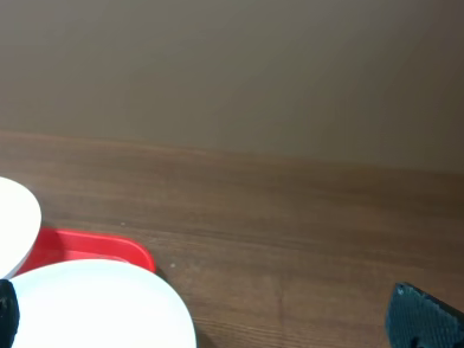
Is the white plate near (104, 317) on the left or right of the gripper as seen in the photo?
left
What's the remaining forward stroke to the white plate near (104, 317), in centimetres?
14.6 cm
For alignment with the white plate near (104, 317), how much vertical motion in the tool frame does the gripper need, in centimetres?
16.4 cm down
